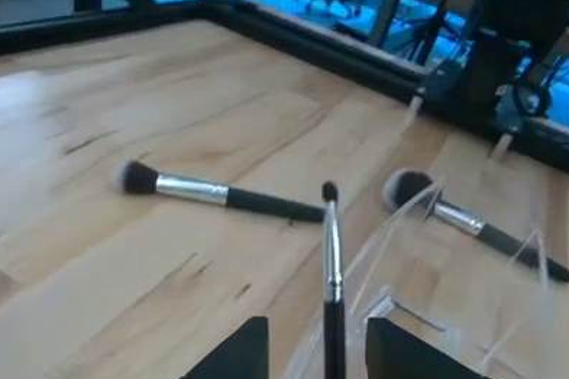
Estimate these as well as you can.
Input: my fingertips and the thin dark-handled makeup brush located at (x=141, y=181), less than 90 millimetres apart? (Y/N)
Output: N
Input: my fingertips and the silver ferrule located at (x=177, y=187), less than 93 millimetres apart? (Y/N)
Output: N
